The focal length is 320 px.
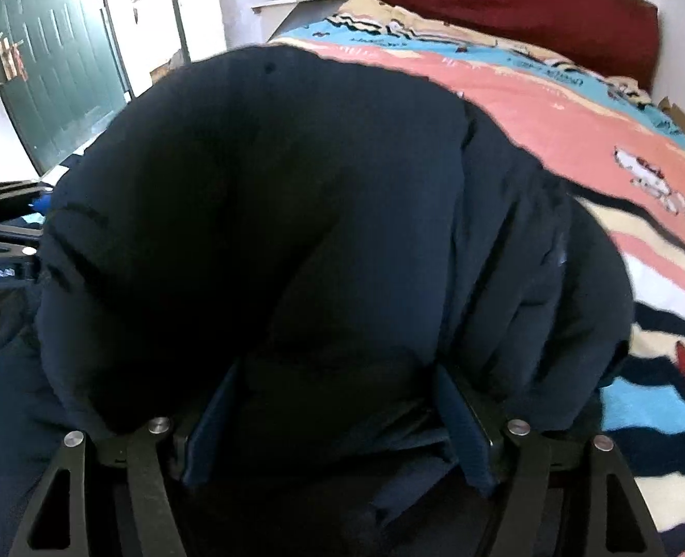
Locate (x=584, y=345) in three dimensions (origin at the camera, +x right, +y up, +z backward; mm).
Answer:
(117, -32, -120)

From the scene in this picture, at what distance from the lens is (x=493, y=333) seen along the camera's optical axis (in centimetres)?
11.8

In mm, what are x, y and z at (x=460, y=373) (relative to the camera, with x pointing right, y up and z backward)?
(39, -32, -98)

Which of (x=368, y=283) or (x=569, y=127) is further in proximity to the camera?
(x=569, y=127)

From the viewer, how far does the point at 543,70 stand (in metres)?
0.710

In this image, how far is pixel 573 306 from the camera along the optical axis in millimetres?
127

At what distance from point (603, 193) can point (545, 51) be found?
108.9 cm

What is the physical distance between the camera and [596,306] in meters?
0.124

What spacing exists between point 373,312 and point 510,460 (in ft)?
0.209

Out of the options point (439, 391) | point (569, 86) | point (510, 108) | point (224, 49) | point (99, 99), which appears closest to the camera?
point (439, 391)

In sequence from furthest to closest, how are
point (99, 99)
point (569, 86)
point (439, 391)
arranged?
point (99, 99), point (569, 86), point (439, 391)

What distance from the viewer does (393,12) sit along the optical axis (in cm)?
102.1

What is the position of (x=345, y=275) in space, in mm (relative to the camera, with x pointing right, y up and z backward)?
(1, 1, -106)

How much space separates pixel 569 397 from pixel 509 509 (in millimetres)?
106

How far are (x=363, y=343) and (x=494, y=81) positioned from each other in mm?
744

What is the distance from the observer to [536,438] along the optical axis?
0.215 feet

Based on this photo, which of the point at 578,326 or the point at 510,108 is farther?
the point at 510,108

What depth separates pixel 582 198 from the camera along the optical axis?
0.308 metres

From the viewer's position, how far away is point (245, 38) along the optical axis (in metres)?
1.062

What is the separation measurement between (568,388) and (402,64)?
74.4 centimetres

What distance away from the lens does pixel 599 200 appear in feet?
1.000

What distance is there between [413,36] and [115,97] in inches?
70.02

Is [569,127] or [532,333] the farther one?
[569,127]
